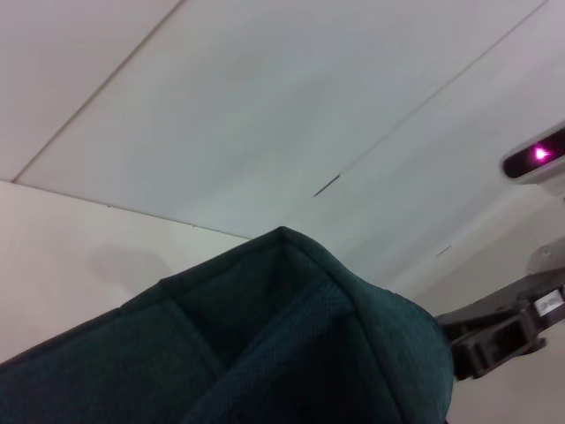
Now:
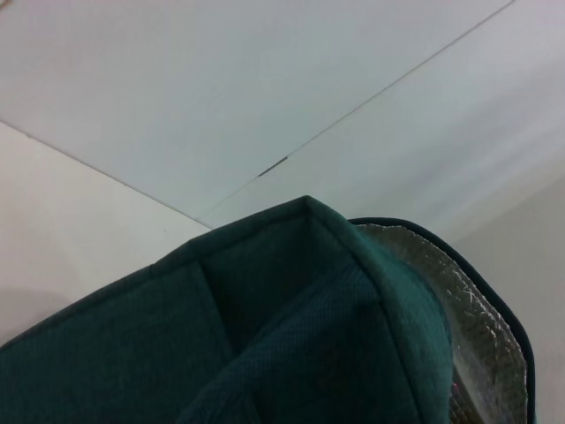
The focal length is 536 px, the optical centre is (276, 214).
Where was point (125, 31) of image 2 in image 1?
[175, 114]
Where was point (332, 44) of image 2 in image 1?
[364, 79]
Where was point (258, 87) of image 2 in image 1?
[299, 128]
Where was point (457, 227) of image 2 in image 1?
[532, 200]
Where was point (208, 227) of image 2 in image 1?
hidden
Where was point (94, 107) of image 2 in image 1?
[158, 174]
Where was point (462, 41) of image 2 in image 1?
[499, 45]
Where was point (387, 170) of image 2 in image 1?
[443, 166]
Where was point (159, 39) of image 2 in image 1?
[204, 113]
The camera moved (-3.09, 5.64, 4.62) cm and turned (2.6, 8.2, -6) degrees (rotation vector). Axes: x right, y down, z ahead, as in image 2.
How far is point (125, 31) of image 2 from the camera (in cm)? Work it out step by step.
Match in image 1: (175, 114)
Lens distortion: small
Corrected for the turn = (175, 114) rotated by (-2.6, -8.2, 6) degrees = (104, 121)
Parallax in y = 121 − 31 = 90 px
Pixels from centre = 121 − 214 = -93 px
Depth = (focal length × move down − pixels from centre × move ahead) ÷ parallax = (536 × 5.64 − (-93) × 4.62) ÷ 90 = (3023.04 − (-429.66)) ÷ 90 = 3452.7 ÷ 90 = 38.4 cm
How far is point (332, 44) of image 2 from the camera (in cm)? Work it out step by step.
Match in image 1: (364, 79)
Lens distortion: small
Corrected for the turn = (364, 79) rotated by (-2.6, -8.2, 6) degrees = (298, 112)
Parallax in y = 112 − 44 = 68 px
Pixels from centre = 112 − 214 = -102 px
Depth = (focal length × move down − pixels from centre × move ahead) ÷ parallax = (536 × 5.64 − (-102) × 4.62) ÷ 68 = (3023.04 − (-471.24)) ÷ 68 = 3494.28 ÷ 68 = 51.4 cm
